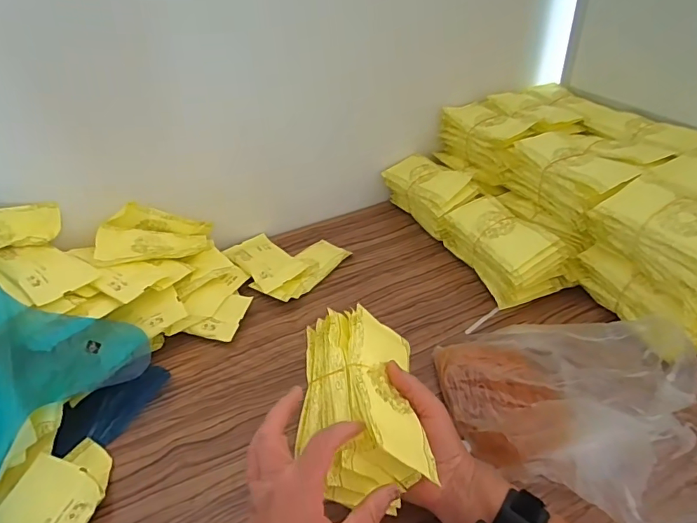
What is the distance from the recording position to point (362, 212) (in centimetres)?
91.5

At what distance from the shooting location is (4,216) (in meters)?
0.632

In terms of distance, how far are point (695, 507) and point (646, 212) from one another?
1.033 feet

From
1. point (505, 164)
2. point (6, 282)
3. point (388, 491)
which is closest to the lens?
point (388, 491)

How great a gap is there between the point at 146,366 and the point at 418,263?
43.9 cm

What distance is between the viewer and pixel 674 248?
51.1 cm

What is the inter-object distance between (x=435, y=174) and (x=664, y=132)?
35.2cm

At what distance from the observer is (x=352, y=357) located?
43.8cm

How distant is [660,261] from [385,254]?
398 mm

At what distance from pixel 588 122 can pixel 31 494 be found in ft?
3.083

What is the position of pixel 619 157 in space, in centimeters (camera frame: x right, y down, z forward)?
(39.3, -15.1, 65.5)

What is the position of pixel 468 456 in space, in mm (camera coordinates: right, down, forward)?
(110, 179, 417)

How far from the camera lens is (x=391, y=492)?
13.93 inches

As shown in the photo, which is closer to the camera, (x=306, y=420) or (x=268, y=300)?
(x=306, y=420)

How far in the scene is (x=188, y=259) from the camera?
0.736 m

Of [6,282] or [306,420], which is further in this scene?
[6,282]

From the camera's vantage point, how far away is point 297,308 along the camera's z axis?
700 mm

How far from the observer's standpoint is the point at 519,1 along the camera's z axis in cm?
80.7

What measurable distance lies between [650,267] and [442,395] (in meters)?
0.292

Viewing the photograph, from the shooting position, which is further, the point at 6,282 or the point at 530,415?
the point at 6,282

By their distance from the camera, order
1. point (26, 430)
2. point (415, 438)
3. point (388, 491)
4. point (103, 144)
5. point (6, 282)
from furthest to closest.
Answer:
point (103, 144) → point (6, 282) → point (26, 430) → point (415, 438) → point (388, 491)

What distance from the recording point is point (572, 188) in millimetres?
628

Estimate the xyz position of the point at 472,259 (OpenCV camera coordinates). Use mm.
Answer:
(195, -3, 712)
